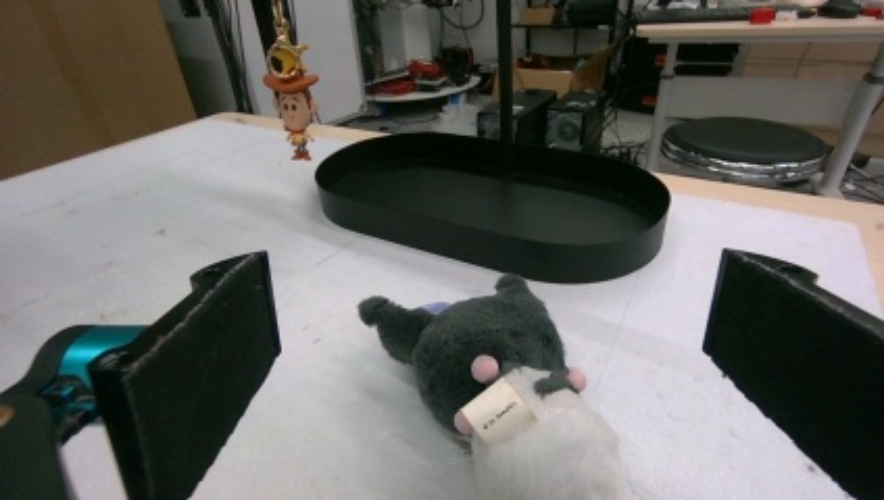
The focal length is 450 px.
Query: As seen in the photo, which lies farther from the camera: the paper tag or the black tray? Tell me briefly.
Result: The black tray lies farther out.
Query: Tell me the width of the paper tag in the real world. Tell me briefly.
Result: Best guess: 0.017 m.
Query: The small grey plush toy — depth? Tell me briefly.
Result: Roughly 0.186 m.
